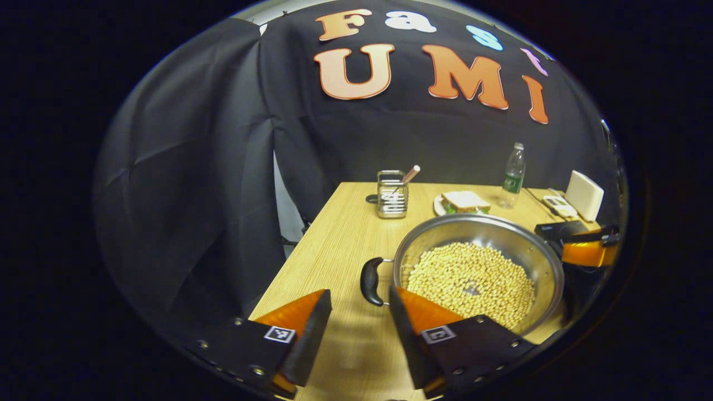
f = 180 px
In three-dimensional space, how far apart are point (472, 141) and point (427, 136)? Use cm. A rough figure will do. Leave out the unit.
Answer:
19
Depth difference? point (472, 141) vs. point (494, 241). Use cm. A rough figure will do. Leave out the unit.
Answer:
27
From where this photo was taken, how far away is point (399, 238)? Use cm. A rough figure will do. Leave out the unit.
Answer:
33
